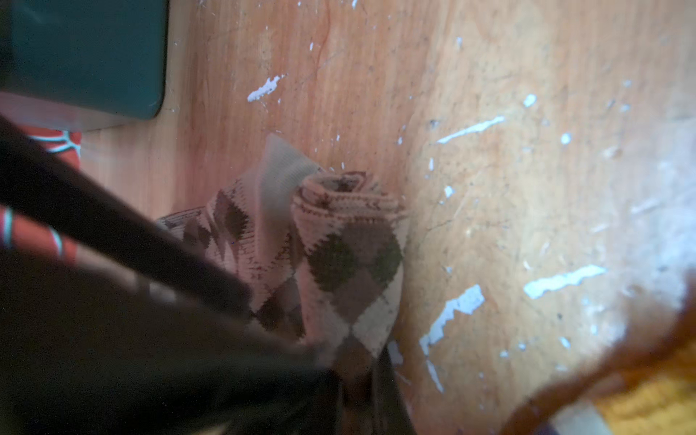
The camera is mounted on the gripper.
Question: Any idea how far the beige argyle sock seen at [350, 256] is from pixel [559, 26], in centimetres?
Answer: Roughly 8.7 cm.

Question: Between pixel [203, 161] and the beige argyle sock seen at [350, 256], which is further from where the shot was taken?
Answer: It's pixel [203, 161].

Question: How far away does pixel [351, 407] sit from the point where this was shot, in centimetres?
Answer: It's 7.5 cm away.

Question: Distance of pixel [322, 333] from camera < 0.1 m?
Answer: yes

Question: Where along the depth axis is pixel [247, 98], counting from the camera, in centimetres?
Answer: I'd estimate 15.0 cm.

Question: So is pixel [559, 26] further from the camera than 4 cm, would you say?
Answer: yes

